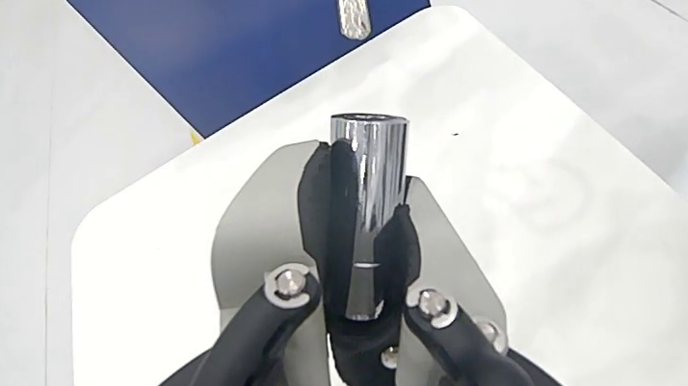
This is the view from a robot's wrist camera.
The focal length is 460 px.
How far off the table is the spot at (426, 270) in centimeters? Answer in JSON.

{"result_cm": 29.7}

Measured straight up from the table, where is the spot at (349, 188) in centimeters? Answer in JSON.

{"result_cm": 30.0}

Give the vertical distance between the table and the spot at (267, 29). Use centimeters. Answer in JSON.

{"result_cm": 5.4}

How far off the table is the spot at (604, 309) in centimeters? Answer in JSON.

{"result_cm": 0.0}

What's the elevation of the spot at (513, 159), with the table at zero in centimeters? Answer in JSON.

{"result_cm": 0.0}

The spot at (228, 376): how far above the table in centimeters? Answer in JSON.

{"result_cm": 32.0}

